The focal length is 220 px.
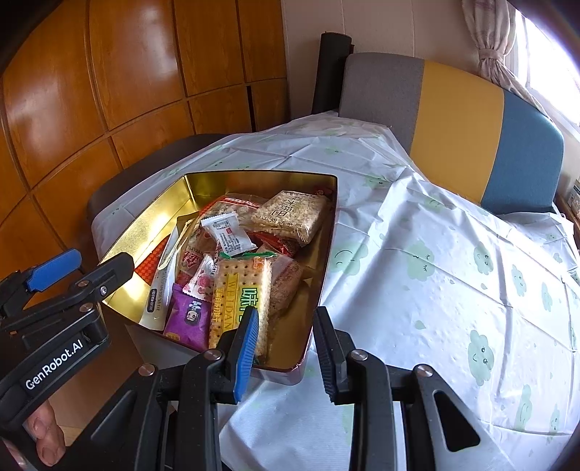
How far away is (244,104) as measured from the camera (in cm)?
101.2

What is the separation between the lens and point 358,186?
369 millimetres

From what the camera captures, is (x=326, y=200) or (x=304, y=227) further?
(x=326, y=200)

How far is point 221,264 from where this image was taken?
0.663 feet

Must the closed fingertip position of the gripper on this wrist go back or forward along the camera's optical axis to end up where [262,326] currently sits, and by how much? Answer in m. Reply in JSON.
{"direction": "forward", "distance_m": 0.043}

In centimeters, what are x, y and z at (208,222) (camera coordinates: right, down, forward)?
(-10.3, -4.1, 28.5)

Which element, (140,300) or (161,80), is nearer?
(140,300)

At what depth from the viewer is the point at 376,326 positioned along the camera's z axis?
197 mm

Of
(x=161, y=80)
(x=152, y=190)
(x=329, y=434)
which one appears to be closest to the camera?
(x=329, y=434)

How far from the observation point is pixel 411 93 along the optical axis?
627mm

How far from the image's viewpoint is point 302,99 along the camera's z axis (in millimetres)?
1219

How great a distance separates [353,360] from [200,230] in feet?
0.891

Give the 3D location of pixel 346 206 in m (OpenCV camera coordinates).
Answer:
(0.094, -0.072, 0.329)

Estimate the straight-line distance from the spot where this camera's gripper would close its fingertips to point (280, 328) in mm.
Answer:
85

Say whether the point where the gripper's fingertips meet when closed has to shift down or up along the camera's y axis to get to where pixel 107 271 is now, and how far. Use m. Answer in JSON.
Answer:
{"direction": "up", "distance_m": 0.026}

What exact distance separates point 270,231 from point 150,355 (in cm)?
20.4

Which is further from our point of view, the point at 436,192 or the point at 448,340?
the point at 436,192

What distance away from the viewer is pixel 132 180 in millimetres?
540

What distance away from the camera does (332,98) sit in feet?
3.008

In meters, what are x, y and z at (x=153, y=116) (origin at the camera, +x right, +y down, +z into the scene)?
(-0.538, -0.564, 0.670)

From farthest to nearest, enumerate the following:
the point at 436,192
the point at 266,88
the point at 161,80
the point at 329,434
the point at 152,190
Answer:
the point at 266,88
the point at 161,80
the point at 152,190
the point at 436,192
the point at 329,434

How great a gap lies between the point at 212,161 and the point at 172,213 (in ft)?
0.759

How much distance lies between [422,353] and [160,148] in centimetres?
100.1

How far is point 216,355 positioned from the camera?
77 millimetres

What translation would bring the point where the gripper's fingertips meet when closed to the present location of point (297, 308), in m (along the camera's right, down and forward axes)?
(0.011, 0.019, 0.091)

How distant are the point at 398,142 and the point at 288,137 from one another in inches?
18.42

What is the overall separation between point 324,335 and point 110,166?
0.944m
